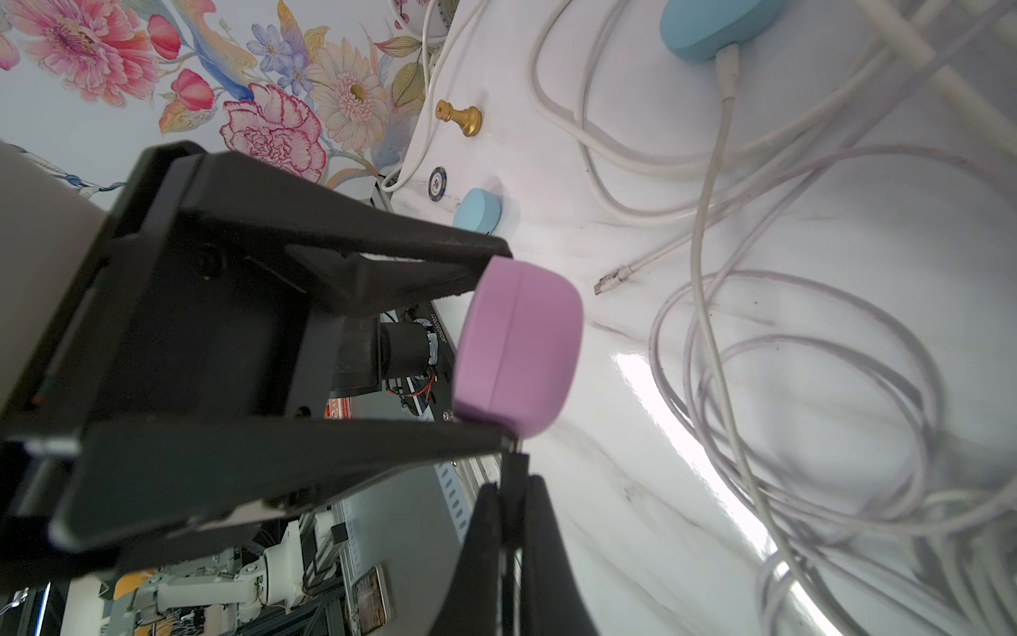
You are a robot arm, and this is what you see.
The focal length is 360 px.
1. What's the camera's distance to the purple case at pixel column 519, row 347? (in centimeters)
8
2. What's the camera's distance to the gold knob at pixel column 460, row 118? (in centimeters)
38
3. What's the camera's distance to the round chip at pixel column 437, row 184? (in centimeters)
45
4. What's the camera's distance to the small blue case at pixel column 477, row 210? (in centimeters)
35
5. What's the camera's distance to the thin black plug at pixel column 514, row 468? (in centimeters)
8
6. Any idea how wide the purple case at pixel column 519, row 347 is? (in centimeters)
3
